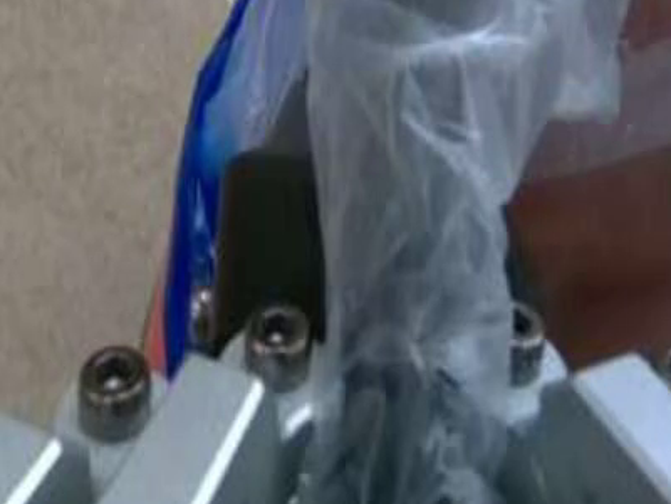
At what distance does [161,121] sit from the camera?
42.8cm

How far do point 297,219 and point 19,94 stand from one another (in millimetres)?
342

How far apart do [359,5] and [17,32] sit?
0.371 m

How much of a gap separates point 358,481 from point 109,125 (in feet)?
1.167

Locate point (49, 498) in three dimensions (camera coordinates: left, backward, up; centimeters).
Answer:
(2.7, -7.8, -1.7)

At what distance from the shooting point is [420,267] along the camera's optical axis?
3.63 inches

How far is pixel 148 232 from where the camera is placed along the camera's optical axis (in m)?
0.415

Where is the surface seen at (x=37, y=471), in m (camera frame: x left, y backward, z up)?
(0.028, -0.078, -0.015)

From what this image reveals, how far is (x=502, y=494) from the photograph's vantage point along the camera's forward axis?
95 mm

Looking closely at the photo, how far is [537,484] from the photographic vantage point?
0.092 meters

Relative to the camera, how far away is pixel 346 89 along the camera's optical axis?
9.7cm

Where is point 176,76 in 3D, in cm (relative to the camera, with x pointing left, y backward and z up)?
(8.5, -43.5, 7.1)

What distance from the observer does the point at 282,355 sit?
9.6 centimetres

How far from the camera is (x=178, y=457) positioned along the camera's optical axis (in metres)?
0.076

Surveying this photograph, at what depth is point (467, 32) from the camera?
0.093 m
